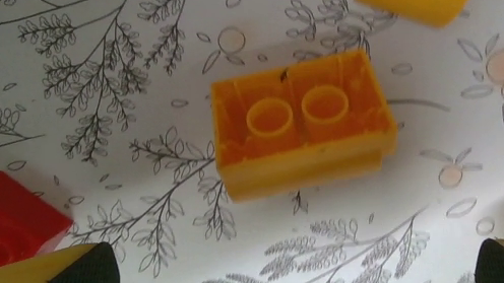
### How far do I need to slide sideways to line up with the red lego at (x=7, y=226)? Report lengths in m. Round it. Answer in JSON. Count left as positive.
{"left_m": 0.09}

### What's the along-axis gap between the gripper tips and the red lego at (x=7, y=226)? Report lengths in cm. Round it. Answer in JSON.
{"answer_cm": 2}

